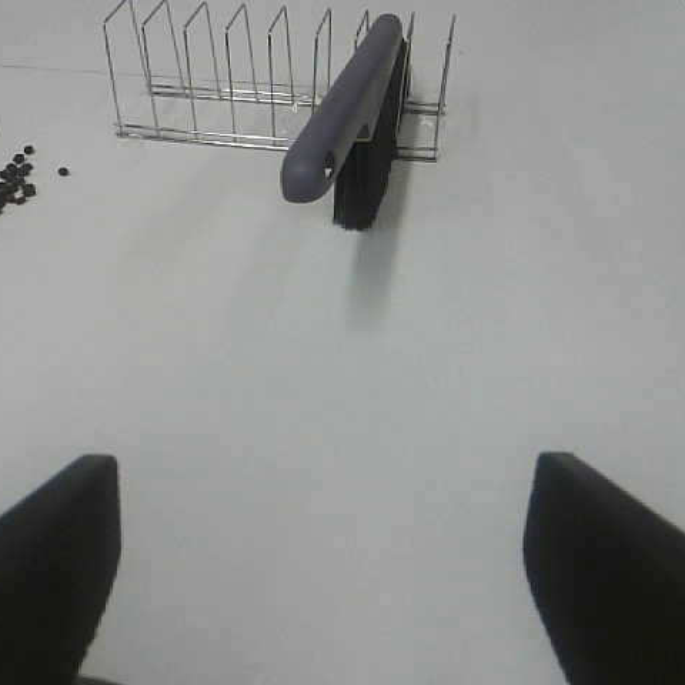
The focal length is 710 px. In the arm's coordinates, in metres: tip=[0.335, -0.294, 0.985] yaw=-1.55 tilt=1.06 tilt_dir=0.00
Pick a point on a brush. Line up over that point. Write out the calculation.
Brush: pixel (351, 109)
Going straight down, the gripper lands: below the picture
Gap right in the picture ≈ 0.029 m
Gap up in the picture ≈ 0.326 m
Picture right, in the arm's axes = (cos(yaw), sin(yaw)) = (cos(-1.55), sin(-1.55)) = (0.021, -1.000)
Picture up, in the arm's axes = (-sin(yaw), cos(yaw)) = (1.000, 0.021)
Move = gap right × picture right + gap up × picture up = 0.029 × (0.021, -1.000) + 0.326 × (1.000, 0.021) = (0.327, -0.022) m
Target = tip + move = (0.335, -0.294) + (0.327, -0.022) = (0.662, -0.316) m
Distance to move = √(0.327² + (-0.022)²) = 0.328 m
Lined up already (within 0.02 m)? 0.328 ≥ 0.02, so no
